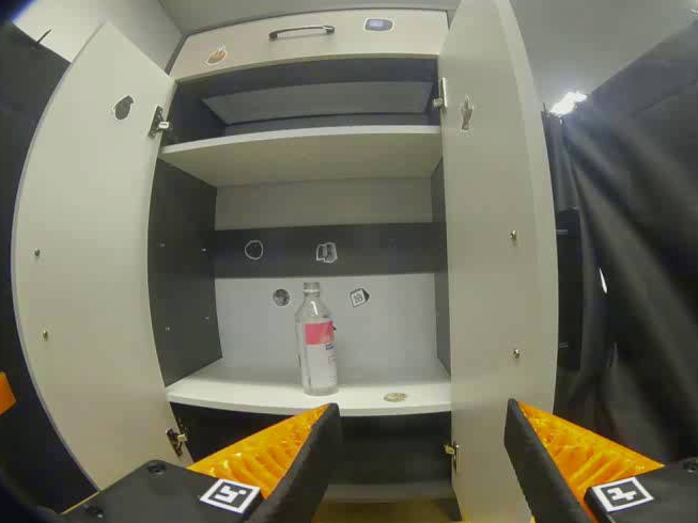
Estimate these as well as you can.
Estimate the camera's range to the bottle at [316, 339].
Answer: 495 millimetres.
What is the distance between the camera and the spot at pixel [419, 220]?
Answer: 741 millimetres.
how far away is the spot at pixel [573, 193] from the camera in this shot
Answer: 1040 millimetres.
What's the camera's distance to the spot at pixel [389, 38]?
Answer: 478 millimetres.
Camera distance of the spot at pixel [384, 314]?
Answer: 740 millimetres.
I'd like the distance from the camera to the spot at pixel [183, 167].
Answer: 591 millimetres.
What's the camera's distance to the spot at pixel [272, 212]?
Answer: 767 millimetres.
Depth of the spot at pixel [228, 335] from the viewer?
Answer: 771 millimetres.
